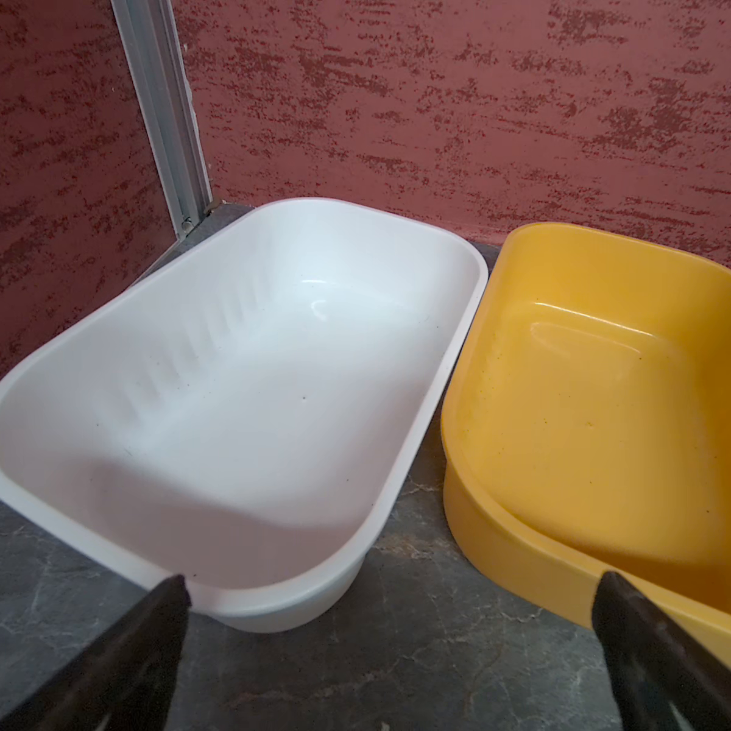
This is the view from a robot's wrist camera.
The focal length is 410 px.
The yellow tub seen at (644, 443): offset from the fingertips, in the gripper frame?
15.4 cm right, 6.2 cm down and 13.6 cm forward.
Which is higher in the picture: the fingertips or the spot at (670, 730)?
The fingertips.
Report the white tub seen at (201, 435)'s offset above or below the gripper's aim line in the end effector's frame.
4.8 cm down.
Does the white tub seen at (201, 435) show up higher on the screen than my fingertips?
Yes.
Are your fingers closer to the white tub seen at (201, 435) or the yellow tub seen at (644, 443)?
The white tub.
